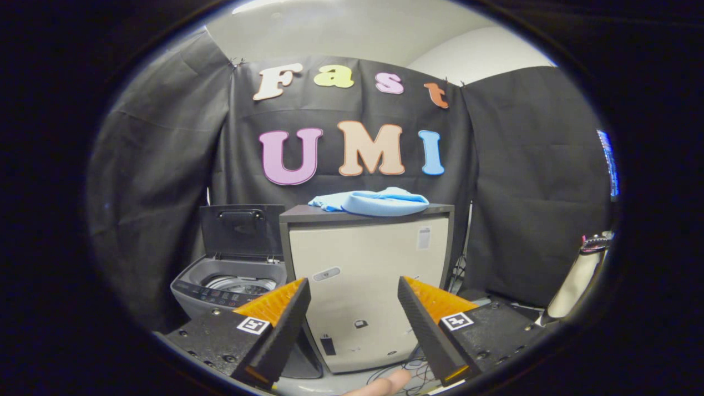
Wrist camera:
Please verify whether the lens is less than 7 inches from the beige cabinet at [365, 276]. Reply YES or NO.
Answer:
NO
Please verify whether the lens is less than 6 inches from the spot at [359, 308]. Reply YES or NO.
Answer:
NO
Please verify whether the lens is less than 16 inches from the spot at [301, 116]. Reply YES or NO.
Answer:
NO
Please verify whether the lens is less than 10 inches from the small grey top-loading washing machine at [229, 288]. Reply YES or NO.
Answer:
NO
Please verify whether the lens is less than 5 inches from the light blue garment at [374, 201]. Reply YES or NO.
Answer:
NO
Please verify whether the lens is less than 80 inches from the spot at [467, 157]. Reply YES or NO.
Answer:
YES
